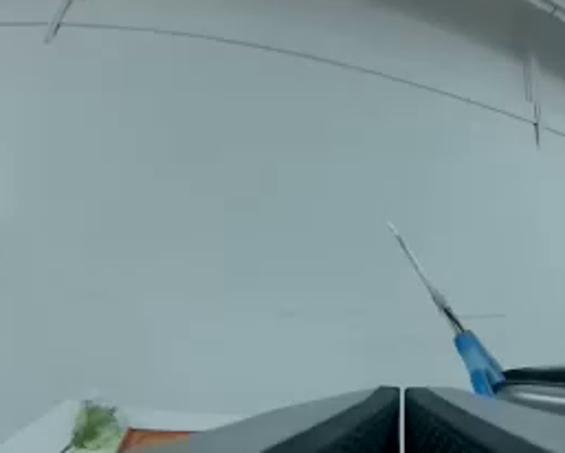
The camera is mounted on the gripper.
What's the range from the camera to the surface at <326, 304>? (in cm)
130.3 centimetres
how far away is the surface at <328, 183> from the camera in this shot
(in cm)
138.2 centimetres
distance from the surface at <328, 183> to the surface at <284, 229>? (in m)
0.266 metres
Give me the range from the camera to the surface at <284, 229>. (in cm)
134.0 centimetres
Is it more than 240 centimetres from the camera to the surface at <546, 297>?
No
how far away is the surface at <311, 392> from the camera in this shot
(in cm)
124.4 centimetres
